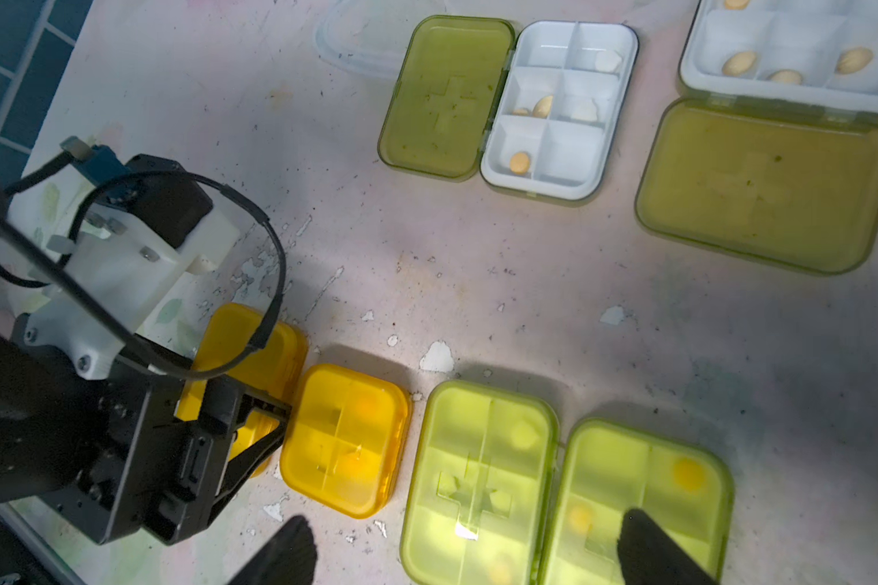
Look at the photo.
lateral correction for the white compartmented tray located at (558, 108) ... right
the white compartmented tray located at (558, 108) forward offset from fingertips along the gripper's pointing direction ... 0.18 m
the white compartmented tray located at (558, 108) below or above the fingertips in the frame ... above
